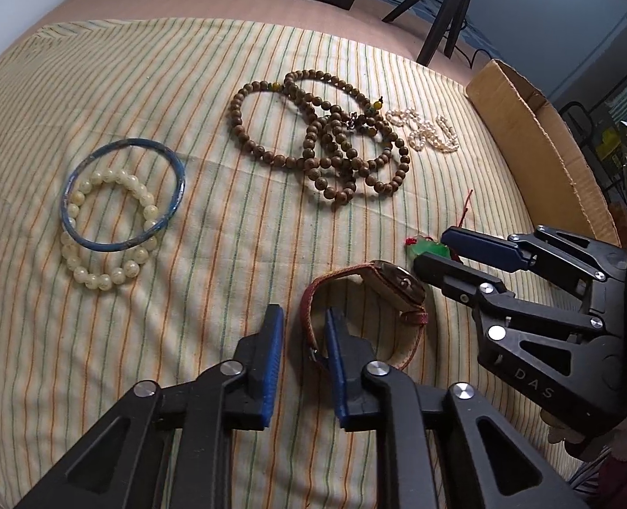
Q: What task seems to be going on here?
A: Picking up or sorting jewellery
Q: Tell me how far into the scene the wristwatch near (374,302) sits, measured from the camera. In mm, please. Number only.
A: 139
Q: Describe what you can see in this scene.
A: Several pieces of jewellery, including beaded strings, a bangle and a wristwatch, are spread out on a striped cloth. Black gripper jaws reach in from the bottom, and another black gripper comes in from the right. A cardboard box stands at the right edge of the cloth.
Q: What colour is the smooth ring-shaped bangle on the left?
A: The smooth bangle is blue.
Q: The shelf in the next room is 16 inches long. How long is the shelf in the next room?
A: 16 inches
